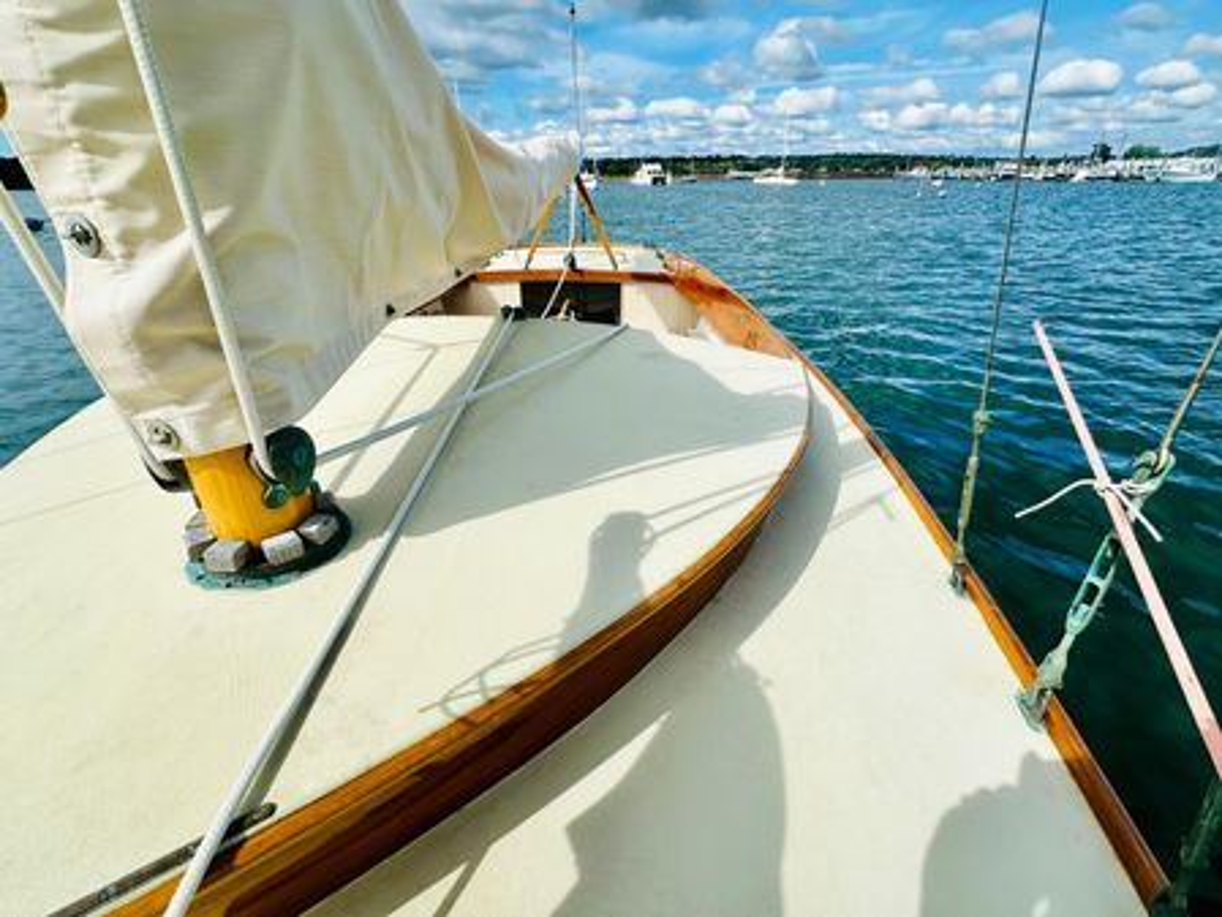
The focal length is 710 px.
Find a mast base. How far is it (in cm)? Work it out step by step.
Position in the image: (268, 553)
Edge pixels: (186, 570), (349, 531)
Span in the image = √((349 − 186)² + (570 − 531)²) = 168 px
Actual span ≈ 21.4 cm
Distance = focal length × actual span / span in the image = 710 × 21.4 / 168 = 90.4 cm
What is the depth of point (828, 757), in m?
0.900
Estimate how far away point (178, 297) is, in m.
0.653
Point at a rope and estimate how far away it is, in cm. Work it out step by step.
Position in the image: (1117, 488)
Edge pixels: (1016, 512), (1158, 488)
Span in the image = √((1158 − 1016)² + (512 − 488)²) = 144 px
Actual span ≈ 14.7 cm
Distance = focal length × actual span / span in the image = 710 × 14.7 / 144 = 72.5 cm
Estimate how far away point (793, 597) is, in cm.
115.6
